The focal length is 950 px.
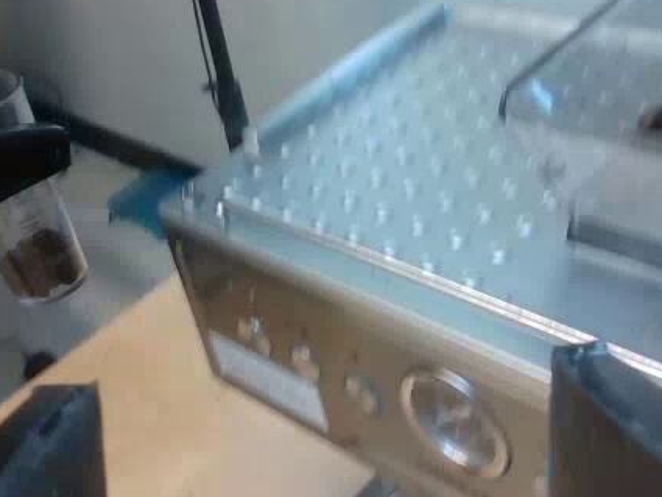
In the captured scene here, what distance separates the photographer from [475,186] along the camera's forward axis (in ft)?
1.223

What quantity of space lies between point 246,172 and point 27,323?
178.1 centimetres

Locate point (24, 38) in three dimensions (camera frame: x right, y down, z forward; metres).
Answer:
(-0.816, -0.560, 2.509)

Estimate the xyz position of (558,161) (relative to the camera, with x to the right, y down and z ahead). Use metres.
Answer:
(0.073, -0.028, 0.307)

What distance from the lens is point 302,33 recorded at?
5.558 ft

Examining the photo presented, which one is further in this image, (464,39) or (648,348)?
(464,39)

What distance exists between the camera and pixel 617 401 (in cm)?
10.0

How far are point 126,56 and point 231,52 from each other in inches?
17.25

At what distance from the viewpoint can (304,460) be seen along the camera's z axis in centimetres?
70.7

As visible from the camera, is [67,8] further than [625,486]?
Yes

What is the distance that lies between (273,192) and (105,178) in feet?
7.240

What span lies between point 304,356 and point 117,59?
1.983 m

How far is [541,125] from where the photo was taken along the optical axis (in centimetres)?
29.6

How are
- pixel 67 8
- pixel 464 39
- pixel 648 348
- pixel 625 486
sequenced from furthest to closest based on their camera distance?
pixel 67 8, pixel 464 39, pixel 648 348, pixel 625 486

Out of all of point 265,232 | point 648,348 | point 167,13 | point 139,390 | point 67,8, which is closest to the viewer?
point 648,348

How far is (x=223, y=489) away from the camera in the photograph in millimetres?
698

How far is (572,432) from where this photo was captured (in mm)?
109

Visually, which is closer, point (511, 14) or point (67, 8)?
point (511, 14)

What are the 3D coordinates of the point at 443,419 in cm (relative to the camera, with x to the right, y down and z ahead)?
(3.9, 6.0, 33.9)

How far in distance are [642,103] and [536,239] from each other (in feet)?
0.242

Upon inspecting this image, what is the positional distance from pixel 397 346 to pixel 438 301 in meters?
0.023

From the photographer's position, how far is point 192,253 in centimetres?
40.2

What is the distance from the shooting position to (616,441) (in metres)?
0.098
